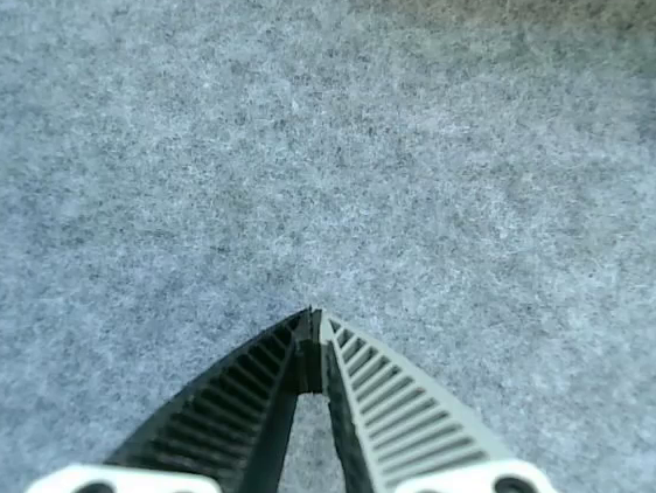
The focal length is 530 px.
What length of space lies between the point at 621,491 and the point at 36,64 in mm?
183

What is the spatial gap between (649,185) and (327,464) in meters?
0.109

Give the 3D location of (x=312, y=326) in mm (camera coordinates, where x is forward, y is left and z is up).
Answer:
(125, 4, -19)

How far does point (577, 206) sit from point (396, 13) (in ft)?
0.228

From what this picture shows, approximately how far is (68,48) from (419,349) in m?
0.119

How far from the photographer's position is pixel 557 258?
13.5 centimetres

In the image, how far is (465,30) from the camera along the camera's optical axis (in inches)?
5.48

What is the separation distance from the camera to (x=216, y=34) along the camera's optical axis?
13.8 cm

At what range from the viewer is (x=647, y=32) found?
0.139m

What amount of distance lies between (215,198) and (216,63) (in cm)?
3.5

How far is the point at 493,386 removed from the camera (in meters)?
0.132

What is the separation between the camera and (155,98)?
137 millimetres

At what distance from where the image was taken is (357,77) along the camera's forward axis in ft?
0.452

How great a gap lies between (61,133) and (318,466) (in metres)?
0.106

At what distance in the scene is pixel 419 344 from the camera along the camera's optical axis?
133mm

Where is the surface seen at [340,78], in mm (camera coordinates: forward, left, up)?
(138, -3, 44)

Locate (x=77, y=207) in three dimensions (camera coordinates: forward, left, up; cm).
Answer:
(13.5, 6.3, 1.0)

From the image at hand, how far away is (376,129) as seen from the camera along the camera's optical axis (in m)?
0.137
